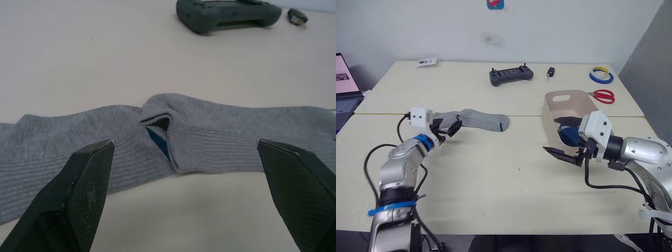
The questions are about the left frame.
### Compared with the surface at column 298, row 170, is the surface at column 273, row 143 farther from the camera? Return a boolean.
True

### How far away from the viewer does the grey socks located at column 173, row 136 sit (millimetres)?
156 mm

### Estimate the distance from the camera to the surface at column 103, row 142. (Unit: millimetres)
93 mm

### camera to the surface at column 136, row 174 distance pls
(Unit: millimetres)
138 mm

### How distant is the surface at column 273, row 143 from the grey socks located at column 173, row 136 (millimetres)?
78 mm

